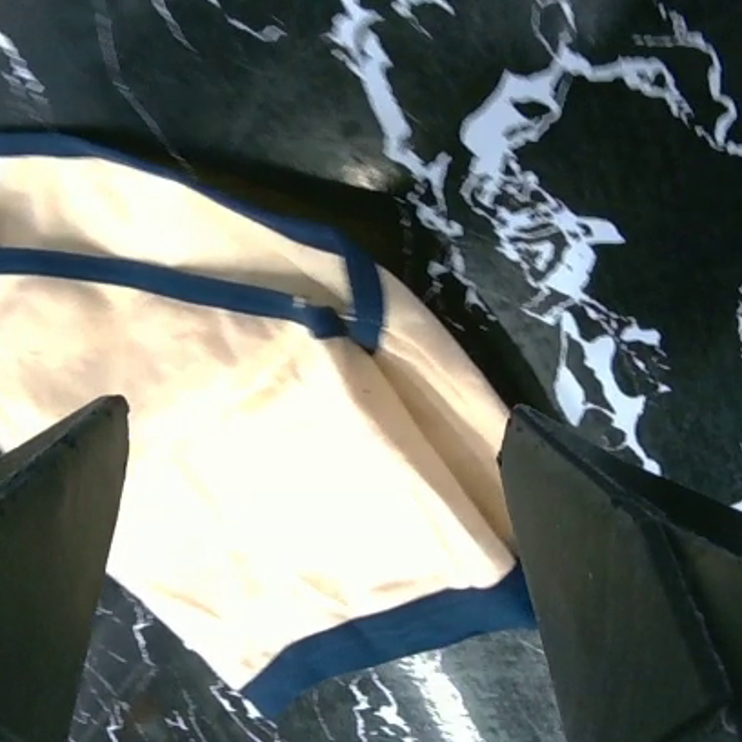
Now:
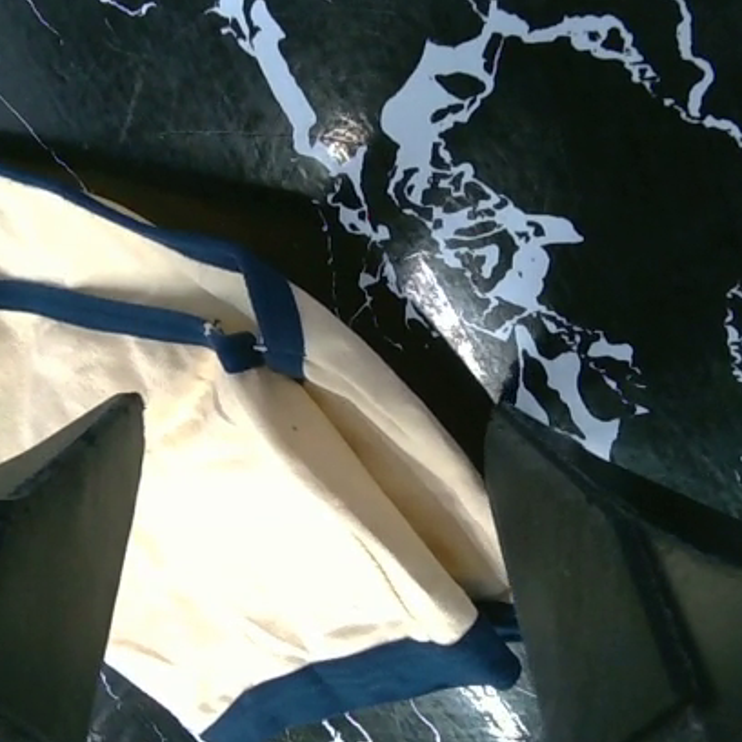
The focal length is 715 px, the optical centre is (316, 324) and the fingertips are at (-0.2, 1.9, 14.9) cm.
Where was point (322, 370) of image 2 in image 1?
[397, 339]
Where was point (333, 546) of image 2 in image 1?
[393, 497]
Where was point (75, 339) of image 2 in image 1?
[173, 310]
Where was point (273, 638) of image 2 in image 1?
[319, 594]
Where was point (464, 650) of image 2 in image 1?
[502, 591]
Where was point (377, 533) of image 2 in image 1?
[433, 487]
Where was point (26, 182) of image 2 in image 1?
[146, 171]
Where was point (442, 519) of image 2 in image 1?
[488, 481]
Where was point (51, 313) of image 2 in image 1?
[151, 288]
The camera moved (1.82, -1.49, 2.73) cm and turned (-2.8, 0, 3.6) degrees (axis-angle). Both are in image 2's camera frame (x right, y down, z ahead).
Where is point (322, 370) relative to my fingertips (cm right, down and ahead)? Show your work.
Same point in image 1: (397, 339)
Lens distortion: small
Corrected for the turn = (397, 339) rotated by (2.8, 0, -3.6) degrees = (397, 299)
Disparity in x = 397 - 322 = 75 px
Pixels from centre = 397 - 316 = 81 px
Depth = (focal length × move right - pixels from centre × move ahead) / disparity = (715 × 1.82 - 81 × 2.73) / 75 = (1301.3 - 221.13) / 75 = 1080.17 / 75 = 14.4 cm
Right of the camera = (x - centre x) × depth / focal length = (322 - 316) × 14.4 / 715 = 0.1 cm
Down from the camera = (y - centre y) × depth / focal length = (370 - 324) × 14.4 / 715 = 0.9 cm
Offset = (right, down, depth) - fingertips = (0.1, 0.9, 14.4) - (-0.2, 1.9, 14.9) = (0.3, -1.0, -0.5) cm
Between the fingers? maybe
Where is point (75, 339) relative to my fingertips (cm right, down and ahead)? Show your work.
Same point in image 1: (173, 310)
Lens distortion: small
Corrected for the turn = (173, 310) rotated by (2.8, 0, -3.6) degrees = (171, 284)
Disparity in x = 171 - 75 = 96 px
Pixels from centre = 171 - 316 = -145 px
Depth = (focal length × move right - pixels from centre × move ahead) / disparity = (715 × 1.82 - (-145) × 2.73) / 96 = (1301.3 - (-395.85)) / 96 = 1697.15 / 96 = 17.7 cm
Right of the camera = (x - centre x) × depth / focal length = (75 - 316) × 17.7 / 715 = -6.0 cm
Down from the camera = (y - centre y) × depth / focal length = (339 - 324) × 17.7 / 715 = 0.4 cm
Offset = (right, down, depth) - fingertips = (-6.0, 0.4, 17.7) - (-0.2, 1.9, 14.9) = (-5.8, -1.5, 2.8) cm
Between the fingers? no
